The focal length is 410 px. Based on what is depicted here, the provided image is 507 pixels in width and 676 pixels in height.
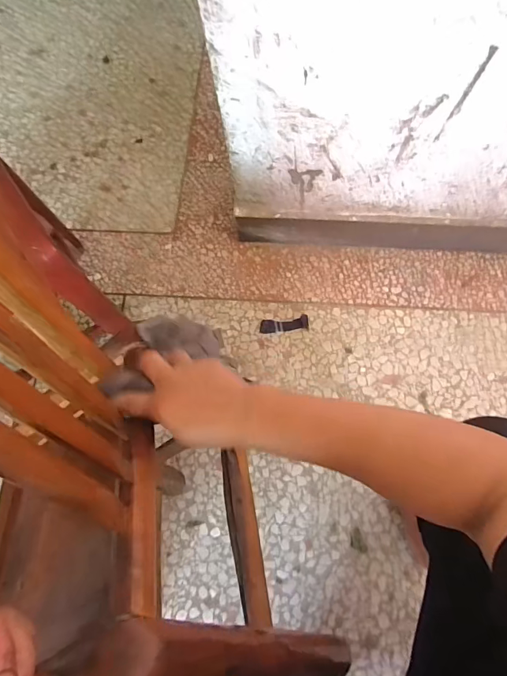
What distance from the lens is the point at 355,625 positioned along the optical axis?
697 millimetres

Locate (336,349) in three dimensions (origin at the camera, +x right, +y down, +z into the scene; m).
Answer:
(0.180, 0.022, 0.857)

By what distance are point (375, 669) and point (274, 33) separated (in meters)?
0.959

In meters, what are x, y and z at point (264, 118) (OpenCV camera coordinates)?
(0.019, -0.343, 0.625)

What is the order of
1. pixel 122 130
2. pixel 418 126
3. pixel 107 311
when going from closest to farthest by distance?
pixel 418 126 → pixel 107 311 → pixel 122 130

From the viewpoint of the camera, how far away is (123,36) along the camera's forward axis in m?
1.186

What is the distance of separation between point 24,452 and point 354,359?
0.683 m

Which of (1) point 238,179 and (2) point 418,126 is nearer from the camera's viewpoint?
(2) point 418,126

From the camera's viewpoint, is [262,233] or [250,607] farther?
[262,233]

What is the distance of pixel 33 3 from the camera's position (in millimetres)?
1259

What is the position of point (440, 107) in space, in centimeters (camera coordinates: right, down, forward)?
(27.7, -34.0, 56.9)

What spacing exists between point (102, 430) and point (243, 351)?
1.665 feet

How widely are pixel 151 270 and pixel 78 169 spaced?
14.01 inches

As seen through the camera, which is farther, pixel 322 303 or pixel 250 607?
pixel 322 303

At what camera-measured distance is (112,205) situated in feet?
3.319

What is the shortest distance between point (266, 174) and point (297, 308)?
289mm

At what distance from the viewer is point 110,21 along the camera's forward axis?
3.980ft

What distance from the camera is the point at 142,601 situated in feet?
1.044

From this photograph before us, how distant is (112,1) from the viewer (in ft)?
4.044

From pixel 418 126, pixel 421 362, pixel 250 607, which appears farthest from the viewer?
pixel 421 362

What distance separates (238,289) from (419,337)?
0.410 metres

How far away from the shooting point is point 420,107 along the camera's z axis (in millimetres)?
571

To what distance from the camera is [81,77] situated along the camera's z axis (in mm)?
1149
